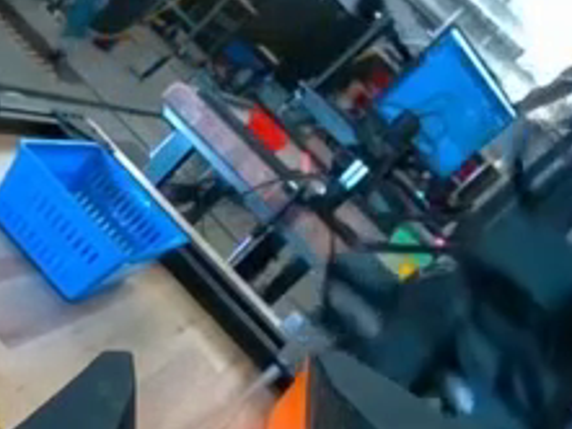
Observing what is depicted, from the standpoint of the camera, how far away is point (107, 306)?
23.53 inches

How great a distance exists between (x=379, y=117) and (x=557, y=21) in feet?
7.016

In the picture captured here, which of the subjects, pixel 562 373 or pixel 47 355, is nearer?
pixel 562 373

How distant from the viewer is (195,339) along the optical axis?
0.694 m

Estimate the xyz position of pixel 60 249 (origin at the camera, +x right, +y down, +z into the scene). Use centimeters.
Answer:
(-15.0, 2.3, 54.1)

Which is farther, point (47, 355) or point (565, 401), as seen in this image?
point (47, 355)

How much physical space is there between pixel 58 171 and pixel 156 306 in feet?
0.482

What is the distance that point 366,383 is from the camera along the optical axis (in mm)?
94

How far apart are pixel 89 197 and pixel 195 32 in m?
4.055

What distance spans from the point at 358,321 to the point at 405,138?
221.0 centimetres

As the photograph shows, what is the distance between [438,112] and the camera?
2.681 metres

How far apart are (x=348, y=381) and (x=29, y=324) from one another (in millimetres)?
428

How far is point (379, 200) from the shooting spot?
2.250 metres

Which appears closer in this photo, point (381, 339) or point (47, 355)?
point (381, 339)

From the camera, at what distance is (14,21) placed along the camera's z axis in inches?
178.90

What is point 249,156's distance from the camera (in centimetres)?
178.0

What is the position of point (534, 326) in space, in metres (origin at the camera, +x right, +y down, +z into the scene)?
(0.108, 0.051, 0.391)

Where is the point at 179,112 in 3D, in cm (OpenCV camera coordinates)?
(-23.1, -21.8, 179.1)

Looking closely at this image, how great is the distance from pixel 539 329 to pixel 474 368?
3.3 centimetres

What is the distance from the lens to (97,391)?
0.087 m

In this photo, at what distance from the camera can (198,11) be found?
14.966ft
